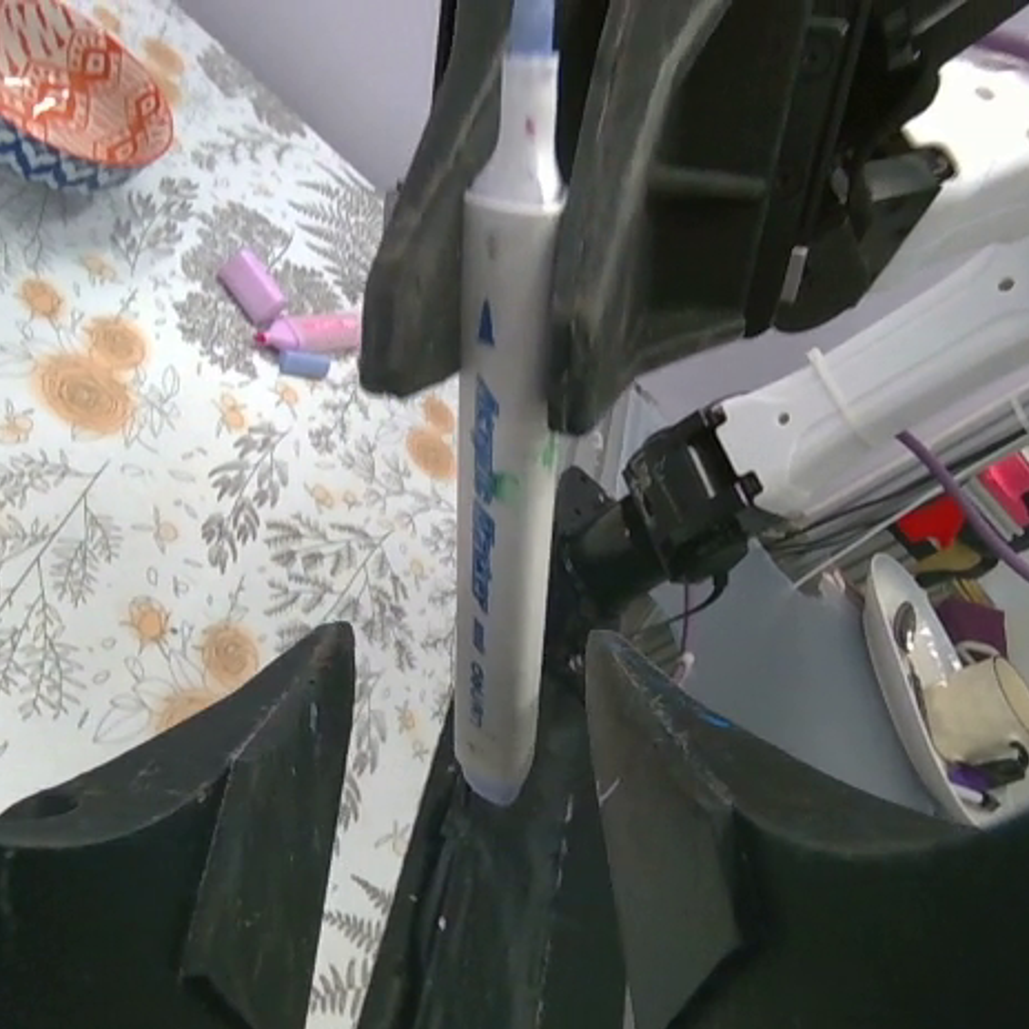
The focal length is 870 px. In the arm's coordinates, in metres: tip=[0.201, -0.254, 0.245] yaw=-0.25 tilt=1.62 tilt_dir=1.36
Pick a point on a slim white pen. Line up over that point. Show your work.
Slim white pen: at (515, 200)
Spot straight below the gripper: (30, 965)
Offset right in the picture ~ -0.047 m (as if seen from straight overhead; perspective puts the point's pixel right of the landing spot)
Offset up in the picture ~ -0.003 m
Picture right, in the arm's axes = (cos(yaw), sin(yaw)) = (cos(-0.25), sin(-0.25)) = (0.969, -0.247)
Picture up, in the arm's axes = (-sin(yaw), cos(yaw)) = (0.247, 0.969)
Move = offset right * picture right + offset up * picture up = -0.047 * (0.969, -0.247) + (-0.003) * (0.247, 0.969) = (-0.046, 0.009) m
Target = tip + move = (0.201, -0.254) + (-0.046, 0.009) = (0.155, -0.245) m
Length of the move = sqrt((-0.046)**2 + 0.009**2) = 0.047 m
Lined up to begin with (within 0.02 m)? 0.047 >= 0.02, so no
